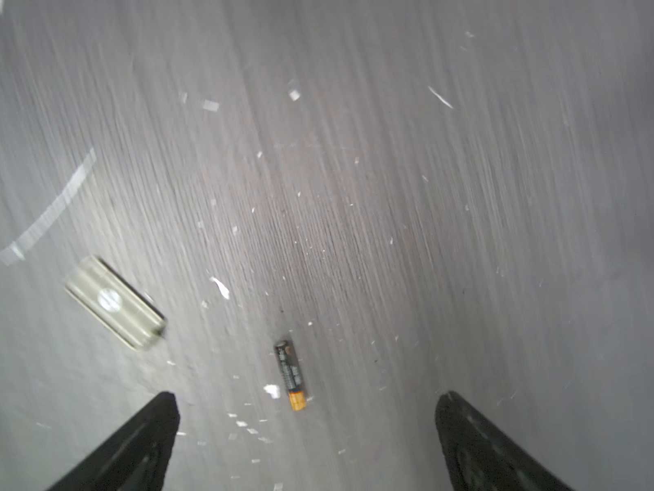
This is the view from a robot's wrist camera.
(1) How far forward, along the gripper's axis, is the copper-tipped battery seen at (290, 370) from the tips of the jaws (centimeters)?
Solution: 7.5 cm
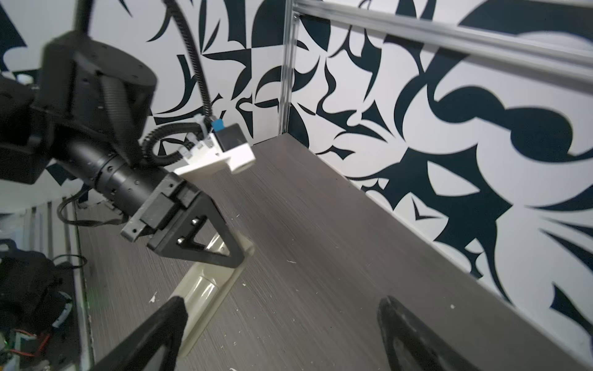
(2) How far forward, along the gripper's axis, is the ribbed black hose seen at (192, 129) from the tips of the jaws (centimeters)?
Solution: 16.8 cm
